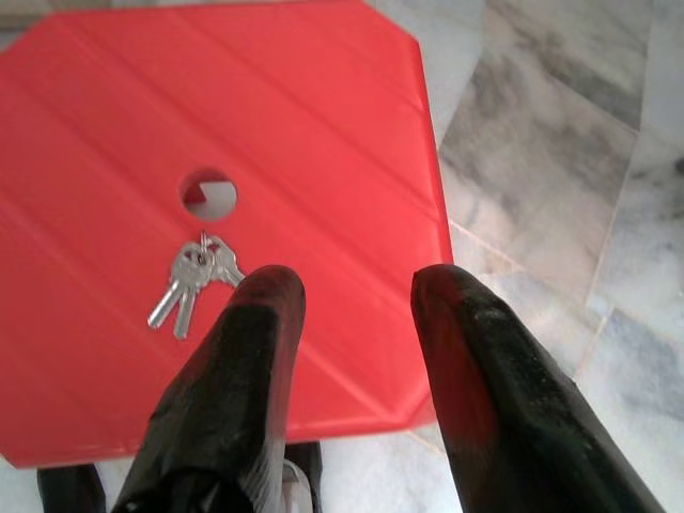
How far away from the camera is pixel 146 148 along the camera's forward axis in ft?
0.80

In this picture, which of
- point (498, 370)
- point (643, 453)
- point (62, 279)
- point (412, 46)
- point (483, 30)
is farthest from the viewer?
point (483, 30)

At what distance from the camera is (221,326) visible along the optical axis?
68 mm

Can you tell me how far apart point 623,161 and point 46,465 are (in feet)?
2.87

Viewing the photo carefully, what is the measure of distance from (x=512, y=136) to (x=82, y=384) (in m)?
0.73

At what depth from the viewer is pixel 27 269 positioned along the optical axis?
22.6cm

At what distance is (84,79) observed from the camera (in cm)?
25.7

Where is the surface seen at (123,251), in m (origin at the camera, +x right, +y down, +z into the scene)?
(-0.115, 0.002, 0.228)

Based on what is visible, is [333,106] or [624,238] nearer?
[333,106]

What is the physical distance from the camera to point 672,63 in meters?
0.81

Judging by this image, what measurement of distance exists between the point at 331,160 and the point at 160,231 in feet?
0.33

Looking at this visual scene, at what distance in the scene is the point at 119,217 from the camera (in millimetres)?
234

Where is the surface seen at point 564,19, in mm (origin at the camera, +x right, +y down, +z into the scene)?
(435, -438, 823)

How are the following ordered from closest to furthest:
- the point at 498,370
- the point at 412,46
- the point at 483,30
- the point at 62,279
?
the point at 498,370 → the point at 62,279 → the point at 412,46 → the point at 483,30

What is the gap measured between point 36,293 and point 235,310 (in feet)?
0.68

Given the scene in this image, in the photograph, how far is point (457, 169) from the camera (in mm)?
725

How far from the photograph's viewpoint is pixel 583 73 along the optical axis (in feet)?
2.61

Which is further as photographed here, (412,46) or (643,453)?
(643,453)

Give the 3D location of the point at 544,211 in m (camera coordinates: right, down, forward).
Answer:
(0.342, -0.061, 0.711)

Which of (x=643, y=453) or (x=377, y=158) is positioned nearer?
(x=377, y=158)

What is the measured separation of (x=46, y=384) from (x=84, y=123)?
0.475ft

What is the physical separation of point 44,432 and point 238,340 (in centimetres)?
20.7

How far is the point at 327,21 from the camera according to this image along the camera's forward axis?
26.9cm
